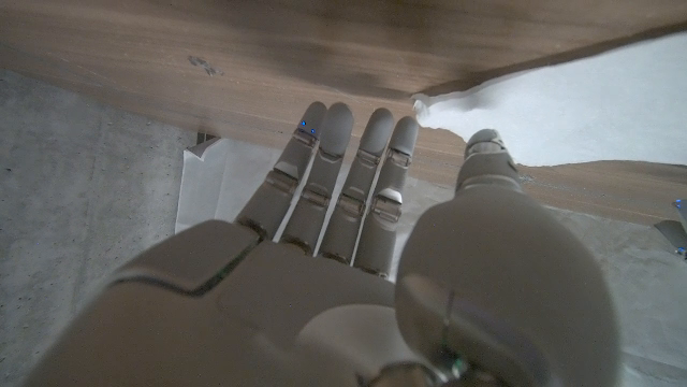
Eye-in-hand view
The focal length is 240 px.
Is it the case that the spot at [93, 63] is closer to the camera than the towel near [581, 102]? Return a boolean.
false
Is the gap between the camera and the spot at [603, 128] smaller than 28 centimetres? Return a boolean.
true
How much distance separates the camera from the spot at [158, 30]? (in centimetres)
It's roughly 14.2 centimetres from the lens.
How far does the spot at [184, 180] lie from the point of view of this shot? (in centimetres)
Its depth is about 71.5 centimetres.
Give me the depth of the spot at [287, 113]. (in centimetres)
26.4 centimetres, roughly.
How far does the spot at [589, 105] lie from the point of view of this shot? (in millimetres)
The depth is 113 millimetres.
